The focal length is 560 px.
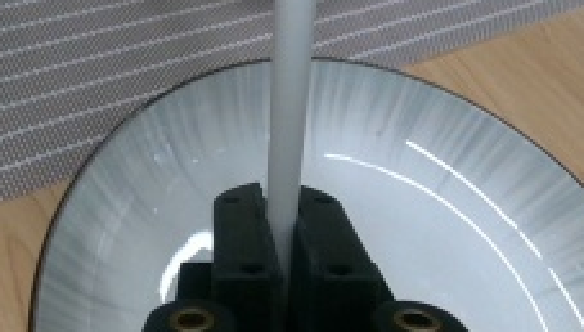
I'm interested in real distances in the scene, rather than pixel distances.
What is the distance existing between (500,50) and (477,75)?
0.091 feet

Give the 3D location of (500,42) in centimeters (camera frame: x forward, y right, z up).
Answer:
(30.3, 10.3, 6.1)

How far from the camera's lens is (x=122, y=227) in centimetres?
15.3

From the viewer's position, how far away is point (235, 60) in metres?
0.240

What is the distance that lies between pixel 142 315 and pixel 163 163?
0.150ft

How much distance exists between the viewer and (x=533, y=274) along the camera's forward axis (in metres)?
0.194

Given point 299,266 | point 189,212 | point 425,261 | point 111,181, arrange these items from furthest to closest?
point 425,261
point 189,212
point 111,181
point 299,266

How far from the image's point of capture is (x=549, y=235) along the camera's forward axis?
0.641 ft

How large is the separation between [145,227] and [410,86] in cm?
10.2

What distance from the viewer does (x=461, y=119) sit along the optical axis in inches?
7.96

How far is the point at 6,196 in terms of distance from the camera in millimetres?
173

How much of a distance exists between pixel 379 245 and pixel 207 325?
0.131 metres

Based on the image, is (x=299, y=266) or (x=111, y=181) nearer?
(x=299, y=266)

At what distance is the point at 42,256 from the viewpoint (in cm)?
12.5

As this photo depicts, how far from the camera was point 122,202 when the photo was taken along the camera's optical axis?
0.153 m

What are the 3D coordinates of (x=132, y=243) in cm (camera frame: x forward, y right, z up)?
(15.5, -4.6, -2.2)

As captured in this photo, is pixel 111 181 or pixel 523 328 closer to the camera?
pixel 111 181

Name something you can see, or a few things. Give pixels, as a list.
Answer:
- white chopstick [292,55]
